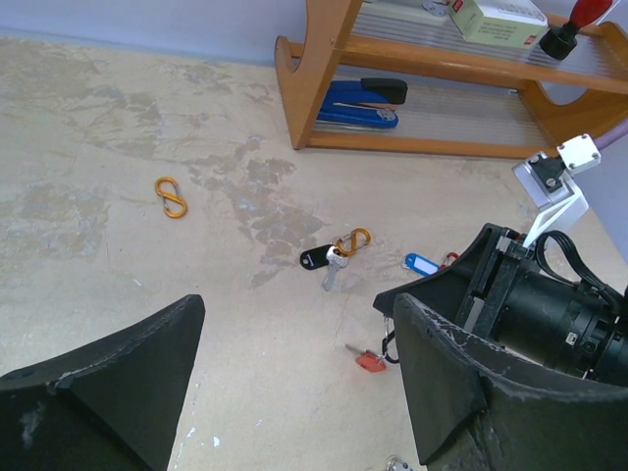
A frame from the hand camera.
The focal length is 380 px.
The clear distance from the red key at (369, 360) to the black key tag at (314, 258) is 3.3 in.
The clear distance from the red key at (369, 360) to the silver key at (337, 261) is 2.3 in.
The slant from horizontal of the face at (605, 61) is 3 degrees.
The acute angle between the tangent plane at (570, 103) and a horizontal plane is 89 degrees.
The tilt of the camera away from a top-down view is 34 degrees.
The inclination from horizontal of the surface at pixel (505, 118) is 1 degree.
